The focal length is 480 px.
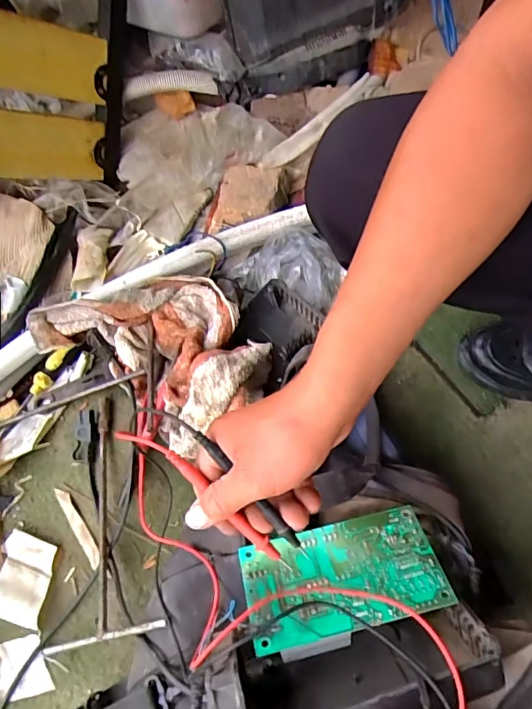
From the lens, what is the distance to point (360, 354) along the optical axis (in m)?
0.31

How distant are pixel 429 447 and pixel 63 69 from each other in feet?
2.32

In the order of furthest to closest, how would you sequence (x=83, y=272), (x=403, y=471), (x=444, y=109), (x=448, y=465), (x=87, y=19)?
(x=87, y=19) > (x=83, y=272) > (x=448, y=465) > (x=403, y=471) > (x=444, y=109)

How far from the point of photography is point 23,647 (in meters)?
0.53

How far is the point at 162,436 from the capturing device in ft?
1.94

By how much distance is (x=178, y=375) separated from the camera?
21.93 inches

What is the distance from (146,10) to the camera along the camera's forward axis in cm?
75.2

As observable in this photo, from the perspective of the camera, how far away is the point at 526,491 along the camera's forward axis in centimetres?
56.1

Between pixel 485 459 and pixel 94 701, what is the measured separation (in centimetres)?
49.8

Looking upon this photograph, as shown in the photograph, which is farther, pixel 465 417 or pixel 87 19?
pixel 87 19

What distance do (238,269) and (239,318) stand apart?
13.2 centimetres

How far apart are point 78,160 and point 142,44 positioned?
424 millimetres

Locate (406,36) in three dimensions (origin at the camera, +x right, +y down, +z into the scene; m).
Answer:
(0.230, -0.522, 0.790)

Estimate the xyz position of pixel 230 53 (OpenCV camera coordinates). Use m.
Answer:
(-0.057, -0.488, 0.780)

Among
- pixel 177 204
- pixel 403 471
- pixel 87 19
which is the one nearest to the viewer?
pixel 403 471

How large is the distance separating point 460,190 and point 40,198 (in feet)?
2.24

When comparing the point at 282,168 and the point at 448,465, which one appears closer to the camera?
the point at 448,465

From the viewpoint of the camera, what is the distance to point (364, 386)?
31.8 cm

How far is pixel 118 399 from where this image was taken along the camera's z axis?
2.133 feet

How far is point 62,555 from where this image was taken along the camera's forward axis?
57.3 cm

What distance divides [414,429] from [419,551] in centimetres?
19.0

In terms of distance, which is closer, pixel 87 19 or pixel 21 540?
pixel 21 540

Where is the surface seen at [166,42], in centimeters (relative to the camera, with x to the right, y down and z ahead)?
(-15.8, -49.5, 76.4)
